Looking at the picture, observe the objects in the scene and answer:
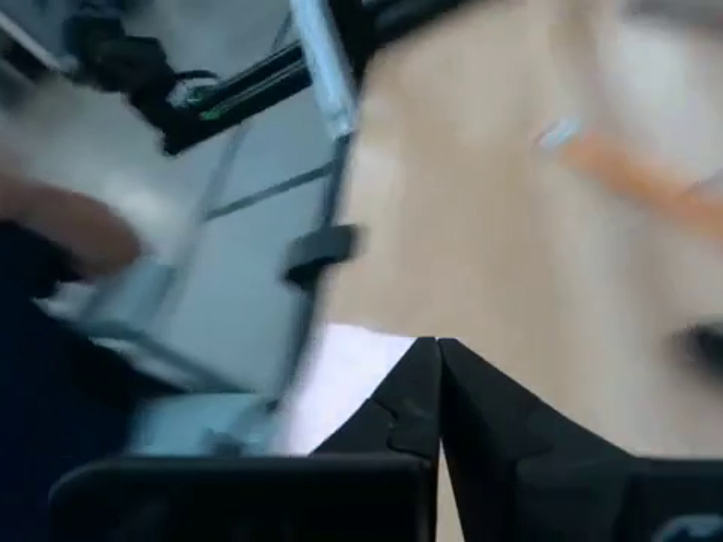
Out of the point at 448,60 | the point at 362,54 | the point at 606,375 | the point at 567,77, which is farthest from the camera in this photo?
the point at 362,54

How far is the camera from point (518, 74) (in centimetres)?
31.0

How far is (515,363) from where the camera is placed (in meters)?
0.20

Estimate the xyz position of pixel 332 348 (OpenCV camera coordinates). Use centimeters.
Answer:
(-1.6, 4.2, 26.5)

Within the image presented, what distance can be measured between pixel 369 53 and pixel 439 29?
0.07 metres

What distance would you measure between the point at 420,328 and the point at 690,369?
116mm

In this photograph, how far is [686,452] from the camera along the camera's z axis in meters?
0.15

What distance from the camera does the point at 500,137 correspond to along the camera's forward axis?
0.29 metres

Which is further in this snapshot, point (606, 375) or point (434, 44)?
point (434, 44)

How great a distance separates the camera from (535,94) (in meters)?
0.29

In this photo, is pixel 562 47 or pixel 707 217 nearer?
pixel 707 217

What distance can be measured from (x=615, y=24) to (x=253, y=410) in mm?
311

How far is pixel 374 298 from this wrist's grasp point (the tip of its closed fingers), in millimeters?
161

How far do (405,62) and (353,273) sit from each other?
213 millimetres

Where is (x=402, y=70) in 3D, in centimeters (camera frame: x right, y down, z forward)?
(3.5, -16.6, 39.8)

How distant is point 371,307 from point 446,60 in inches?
8.54

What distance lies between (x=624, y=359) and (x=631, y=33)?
0.21m

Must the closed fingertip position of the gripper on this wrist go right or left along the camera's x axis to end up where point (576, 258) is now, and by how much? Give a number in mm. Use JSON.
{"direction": "right", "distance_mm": 80}

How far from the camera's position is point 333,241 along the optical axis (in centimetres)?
30.8

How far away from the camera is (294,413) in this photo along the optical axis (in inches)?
10.00

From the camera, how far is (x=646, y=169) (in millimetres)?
217

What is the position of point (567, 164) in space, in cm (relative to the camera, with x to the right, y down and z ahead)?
(10.7, -5.5, 24.6)

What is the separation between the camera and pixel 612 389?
0.572 feet

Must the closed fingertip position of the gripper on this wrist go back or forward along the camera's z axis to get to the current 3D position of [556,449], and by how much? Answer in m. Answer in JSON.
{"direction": "back", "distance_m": 0.052}

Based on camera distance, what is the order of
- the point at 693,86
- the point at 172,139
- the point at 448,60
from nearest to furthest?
the point at 693,86, the point at 448,60, the point at 172,139

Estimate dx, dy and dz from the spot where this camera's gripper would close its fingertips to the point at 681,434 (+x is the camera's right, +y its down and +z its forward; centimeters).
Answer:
(9.0, 3.6, 4.6)

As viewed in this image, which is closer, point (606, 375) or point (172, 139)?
point (606, 375)
